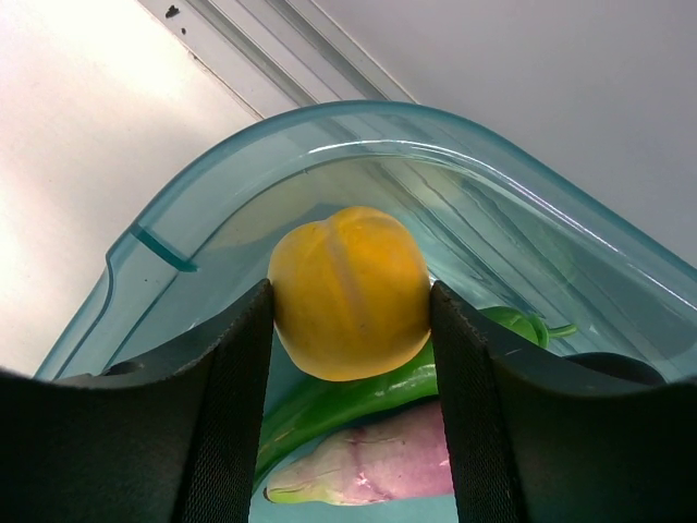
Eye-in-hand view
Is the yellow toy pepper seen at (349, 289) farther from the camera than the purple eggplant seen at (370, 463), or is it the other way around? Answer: purple eggplant
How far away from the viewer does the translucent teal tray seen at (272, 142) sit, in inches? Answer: 4.5
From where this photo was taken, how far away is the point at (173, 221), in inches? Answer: 4.4
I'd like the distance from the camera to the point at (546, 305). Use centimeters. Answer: 20.9
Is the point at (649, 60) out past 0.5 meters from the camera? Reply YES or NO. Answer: NO.
